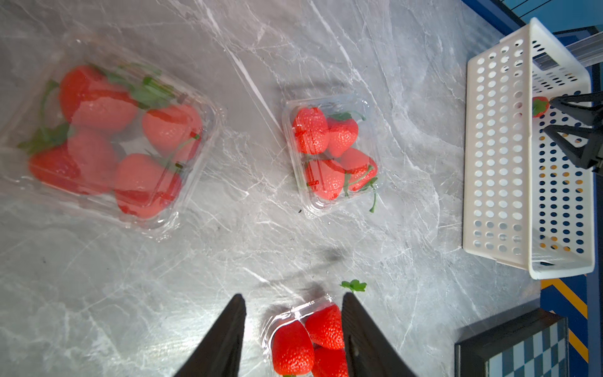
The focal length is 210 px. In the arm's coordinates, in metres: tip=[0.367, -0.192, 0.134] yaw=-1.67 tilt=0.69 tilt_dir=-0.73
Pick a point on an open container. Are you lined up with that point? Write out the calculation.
Open container: at (306, 336)
Going straight down, the gripper lands at: (241, 250)
Gap right in the picture ≈ 0.059 m
Gap up in the picture ≈ -0.079 m
Picture right, in the arm's axes = (cos(yaw), sin(yaw)) = (cos(-1.67), sin(-1.67)) = (-0.099, -0.995)
Picture up, in the arm's axes = (-sin(yaw), cos(yaw)) = (0.995, -0.099)
Move = gap right · picture right + gap up · picture up = 0.059 · (-0.099, -0.995) + (-0.079) · (0.995, -0.099) = (-0.084, -0.051) m
Goal = tip + move = (0.367, -0.192) + (-0.084, -0.051) = (0.283, -0.243) m
Distance to move = √((-0.084)² + (-0.051)²) = 0.098 m
Lined up (within 0.02 m)? 0.098 ≥ 0.02, so no
